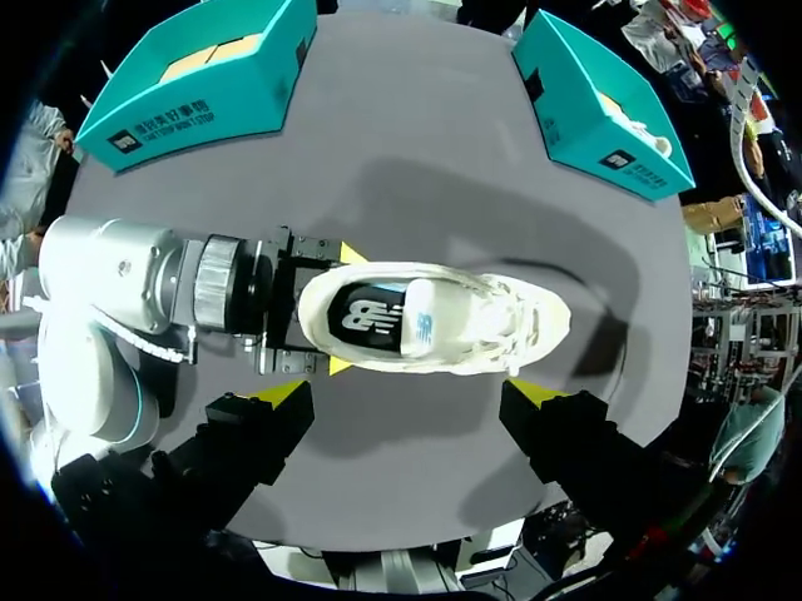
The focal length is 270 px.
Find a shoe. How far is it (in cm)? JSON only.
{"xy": [407, 318], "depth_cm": 21.1}
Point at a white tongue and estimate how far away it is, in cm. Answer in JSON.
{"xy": [446, 318], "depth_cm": 21.6}
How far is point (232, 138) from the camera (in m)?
0.265
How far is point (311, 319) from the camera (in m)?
0.171
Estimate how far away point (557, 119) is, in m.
0.300
